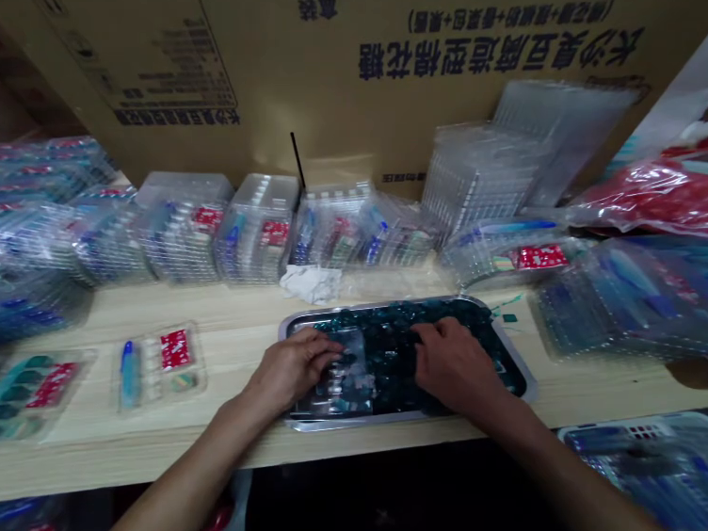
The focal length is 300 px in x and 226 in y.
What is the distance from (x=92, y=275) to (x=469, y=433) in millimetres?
663

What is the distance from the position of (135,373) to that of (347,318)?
30.9cm

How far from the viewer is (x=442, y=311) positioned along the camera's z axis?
43.7cm

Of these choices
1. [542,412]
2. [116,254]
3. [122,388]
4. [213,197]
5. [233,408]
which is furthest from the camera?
[213,197]

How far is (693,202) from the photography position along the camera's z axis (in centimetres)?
47.8

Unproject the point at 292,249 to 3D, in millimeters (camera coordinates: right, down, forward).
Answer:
(-97, -31, 478)

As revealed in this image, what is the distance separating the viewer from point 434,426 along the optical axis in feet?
1.040

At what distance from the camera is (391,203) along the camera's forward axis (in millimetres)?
537

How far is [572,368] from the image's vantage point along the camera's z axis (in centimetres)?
37.3

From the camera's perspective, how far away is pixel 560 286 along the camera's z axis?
40.9cm

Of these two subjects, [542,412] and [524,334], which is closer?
[542,412]

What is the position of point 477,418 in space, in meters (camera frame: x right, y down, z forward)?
(0.111, 0.182, 0.256)

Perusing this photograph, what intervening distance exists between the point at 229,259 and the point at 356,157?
14.64 inches

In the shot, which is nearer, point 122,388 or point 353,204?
point 122,388

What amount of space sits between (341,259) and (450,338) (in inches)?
10.03

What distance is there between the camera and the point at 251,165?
651 mm

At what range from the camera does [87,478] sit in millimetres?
297

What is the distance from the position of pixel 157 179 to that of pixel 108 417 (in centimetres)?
53.8

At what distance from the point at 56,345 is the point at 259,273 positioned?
1.125 feet

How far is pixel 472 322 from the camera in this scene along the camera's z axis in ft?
1.379

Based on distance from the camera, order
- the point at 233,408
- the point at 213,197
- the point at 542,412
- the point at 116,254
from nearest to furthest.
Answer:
the point at 233,408
the point at 542,412
the point at 116,254
the point at 213,197

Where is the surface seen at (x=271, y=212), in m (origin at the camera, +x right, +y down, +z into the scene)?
(-0.148, -0.125, 0.545)

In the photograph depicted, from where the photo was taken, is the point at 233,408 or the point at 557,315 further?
the point at 557,315
